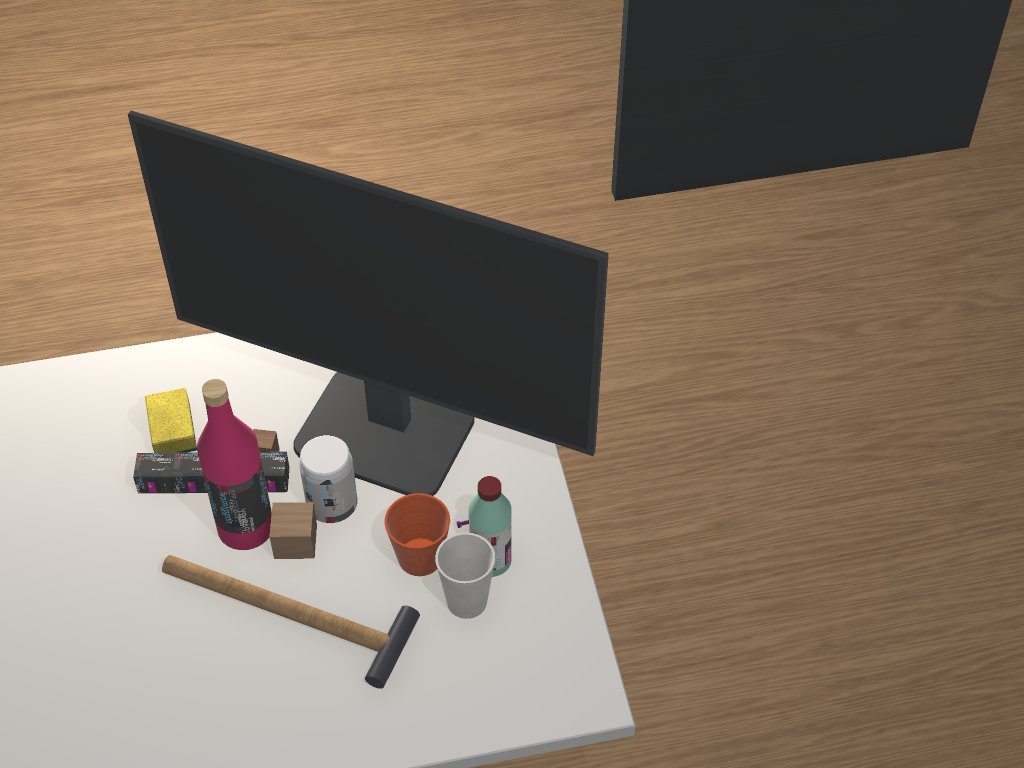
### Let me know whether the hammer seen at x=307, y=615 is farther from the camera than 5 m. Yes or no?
No.

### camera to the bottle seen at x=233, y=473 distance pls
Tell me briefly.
About 2.08 m.

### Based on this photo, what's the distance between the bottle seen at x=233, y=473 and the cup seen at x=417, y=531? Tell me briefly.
Around 0.27 m, point to point.

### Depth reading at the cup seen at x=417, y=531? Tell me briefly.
2.21 m or so.

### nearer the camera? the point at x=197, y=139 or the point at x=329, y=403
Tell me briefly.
The point at x=197, y=139 is closer.

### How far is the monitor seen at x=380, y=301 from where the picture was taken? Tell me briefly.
Around 2.10 m.

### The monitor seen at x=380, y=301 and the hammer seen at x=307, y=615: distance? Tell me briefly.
I get 0.41 m.

